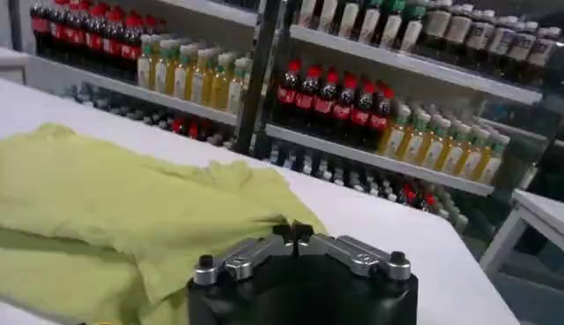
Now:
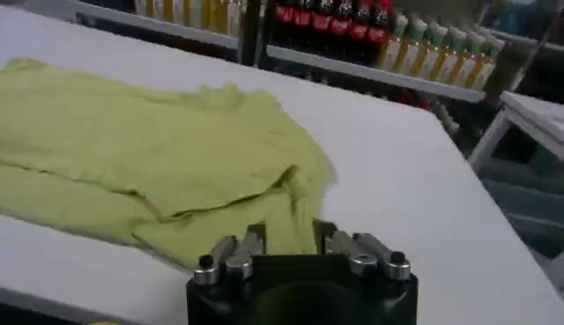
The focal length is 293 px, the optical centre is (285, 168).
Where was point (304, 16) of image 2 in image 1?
[306, 99]
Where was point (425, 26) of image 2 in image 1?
[428, 117]
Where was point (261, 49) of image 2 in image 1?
[259, 129]
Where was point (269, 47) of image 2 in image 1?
[268, 126]
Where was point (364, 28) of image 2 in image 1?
[366, 115]
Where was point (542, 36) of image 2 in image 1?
[551, 134]
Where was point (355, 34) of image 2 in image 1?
[357, 119]
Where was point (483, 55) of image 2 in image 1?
[488, 149]
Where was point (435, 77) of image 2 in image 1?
[440, 167]
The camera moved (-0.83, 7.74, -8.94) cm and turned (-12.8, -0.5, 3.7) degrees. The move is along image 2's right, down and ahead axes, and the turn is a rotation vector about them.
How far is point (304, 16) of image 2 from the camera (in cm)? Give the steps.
Same point in image 1: (306, 99)
Lens distortion: small
Without the rotation = (306, 99) rotated by (12.8, 0.5, -3.7) degrees = (303, 23)
Shift in y = 23 − 16 = 7 px, too small to triangulate
Estimated depth ≈ 109.2 cm
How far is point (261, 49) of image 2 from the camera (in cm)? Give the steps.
Same point in image 1: (259, 129)
Lens distortion: small
Without the rotation = (259, 129) rotated by (12.8, 0.5, -3.7) degrees = (255, 61)
Shift in y = 61 − 49 = 12 px
Pixels from centre = 61 − 168 = -107 px
Depth = (focal length × move down − pixels from centre × move ahead) / shift = (293 × 7.74 − (-107) × (-8.94)) / 12 = (2267.82 − 956.58) / 12 = 1311.24 / 12 = 109.3 cm
